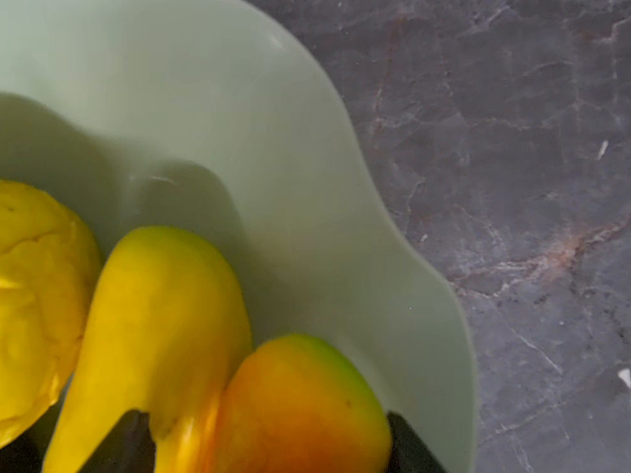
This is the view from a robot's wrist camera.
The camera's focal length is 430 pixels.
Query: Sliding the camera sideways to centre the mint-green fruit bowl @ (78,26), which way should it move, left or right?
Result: left
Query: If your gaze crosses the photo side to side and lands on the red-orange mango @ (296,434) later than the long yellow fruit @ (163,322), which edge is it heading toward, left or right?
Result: right
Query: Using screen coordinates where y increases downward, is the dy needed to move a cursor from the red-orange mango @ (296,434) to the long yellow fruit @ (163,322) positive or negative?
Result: negative
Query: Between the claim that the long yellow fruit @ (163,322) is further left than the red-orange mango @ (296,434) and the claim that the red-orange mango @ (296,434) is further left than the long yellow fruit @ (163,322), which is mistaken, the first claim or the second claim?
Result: the second claim
